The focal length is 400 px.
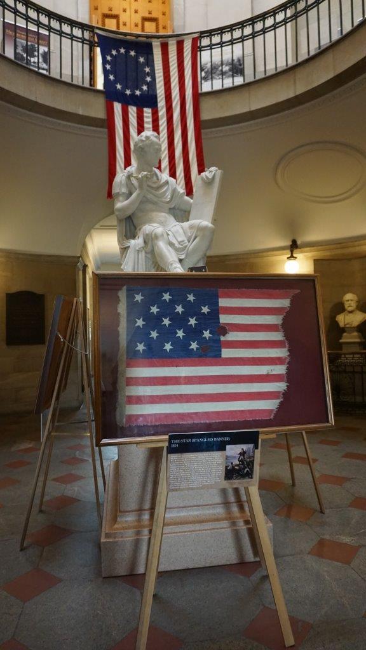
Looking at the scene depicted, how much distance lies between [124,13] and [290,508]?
9.72 m

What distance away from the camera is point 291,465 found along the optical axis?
299 centimetres

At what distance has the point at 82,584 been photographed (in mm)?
1840

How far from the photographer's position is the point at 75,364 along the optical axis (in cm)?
744

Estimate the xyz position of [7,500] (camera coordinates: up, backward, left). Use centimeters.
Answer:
(-127, -291, 127)

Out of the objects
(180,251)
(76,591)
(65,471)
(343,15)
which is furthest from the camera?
(343,15)

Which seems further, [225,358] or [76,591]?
[76,591]

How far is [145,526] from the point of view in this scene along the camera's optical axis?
191 cm

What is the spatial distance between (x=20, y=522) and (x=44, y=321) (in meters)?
5.02

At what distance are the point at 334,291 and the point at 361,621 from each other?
20.9ft

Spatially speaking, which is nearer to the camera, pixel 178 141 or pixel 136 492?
pixel 136 492

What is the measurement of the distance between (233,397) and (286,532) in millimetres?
1312

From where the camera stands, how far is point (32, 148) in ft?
18.8

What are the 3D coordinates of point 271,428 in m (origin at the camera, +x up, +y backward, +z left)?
(-0.37, -1.46, -0.32)

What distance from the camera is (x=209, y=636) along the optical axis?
1.49 meters

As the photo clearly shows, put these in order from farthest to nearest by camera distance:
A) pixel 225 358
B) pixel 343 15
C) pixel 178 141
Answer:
pixel 343 15, pixel 178 141, pixel 225 358

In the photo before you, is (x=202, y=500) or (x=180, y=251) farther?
(x=180, y=251)

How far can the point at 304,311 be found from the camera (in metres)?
1.61

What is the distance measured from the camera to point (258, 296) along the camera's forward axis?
1.58m

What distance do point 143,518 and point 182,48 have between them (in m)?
6.11

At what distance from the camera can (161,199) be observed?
2805 millimetres

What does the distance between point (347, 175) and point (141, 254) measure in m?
4.99

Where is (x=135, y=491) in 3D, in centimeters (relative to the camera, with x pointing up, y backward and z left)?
(-82, -198, 24)
